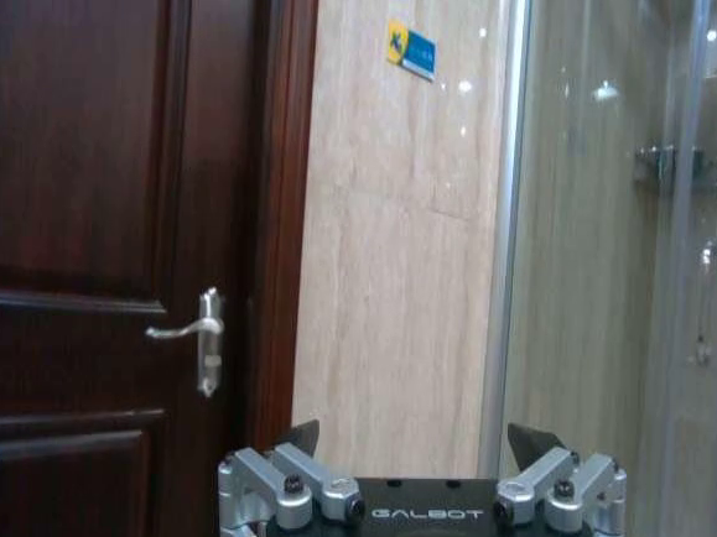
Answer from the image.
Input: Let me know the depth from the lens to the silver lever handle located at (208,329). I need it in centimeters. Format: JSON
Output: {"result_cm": 72.3}
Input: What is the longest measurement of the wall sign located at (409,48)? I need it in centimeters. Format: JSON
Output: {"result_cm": 11.2}
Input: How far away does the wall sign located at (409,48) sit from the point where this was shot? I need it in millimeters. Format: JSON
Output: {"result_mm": 834}
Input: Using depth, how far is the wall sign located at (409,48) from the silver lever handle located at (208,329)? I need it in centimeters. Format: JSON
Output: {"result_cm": 57.4}
